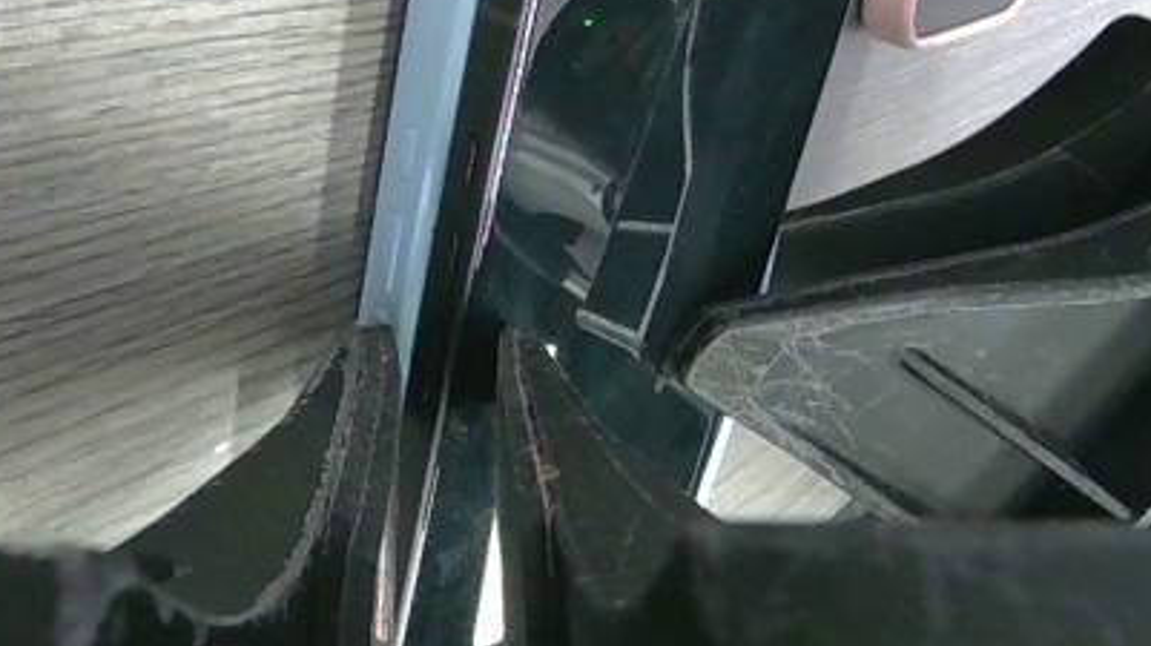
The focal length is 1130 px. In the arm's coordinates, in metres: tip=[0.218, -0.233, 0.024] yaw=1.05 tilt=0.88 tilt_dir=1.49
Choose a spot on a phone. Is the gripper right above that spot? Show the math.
Phone: pixel (650, 44)
Where the gripper would land: (368, 310)
Error right in the image ≈ 0.029 m
Error up in the image ≈ 0.038 m
Image right, in the arm's axes = (cos(yaw), sin(yaw)) = (cos(1.05), sin(1.05)) = (0.498, 0.867)
Image up, in the arm's axes = (-sin(yaw), cos(yaw)) = (-0.867, 0.498)
Move = error right × image right + error up × image up = 0.029 × (0.498, 0.867) + 0.038 × (-0.867, 0.498) = (-0.019, 0.044) m
Goal = tip + move = (0.218, -0.233) + (-0.019, 0.044) = (0.199, -0.189) m
Length of the move = √((-0.019)² + 0.044²) = 0.048 m
Lined up (within 0.02 m)? 0.048 ≥ 0.02, so no
